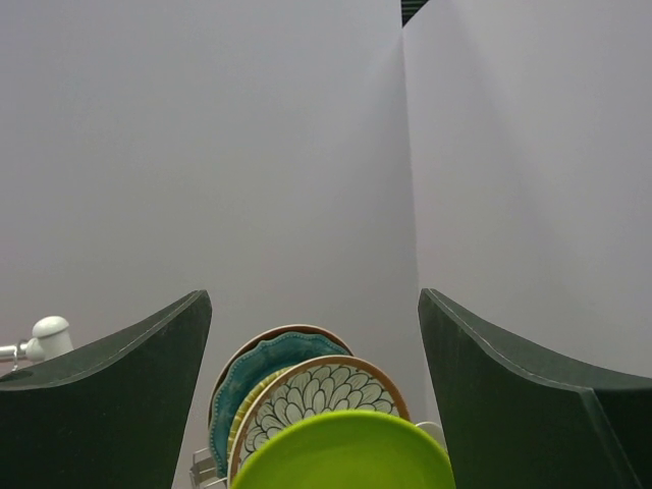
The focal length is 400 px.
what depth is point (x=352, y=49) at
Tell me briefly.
About 70.8 centimeters.
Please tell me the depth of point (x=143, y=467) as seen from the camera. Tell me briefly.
Looks like 9.5 centimeters.
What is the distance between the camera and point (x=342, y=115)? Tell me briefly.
It's roughly 72.7 centimeters from the lens.
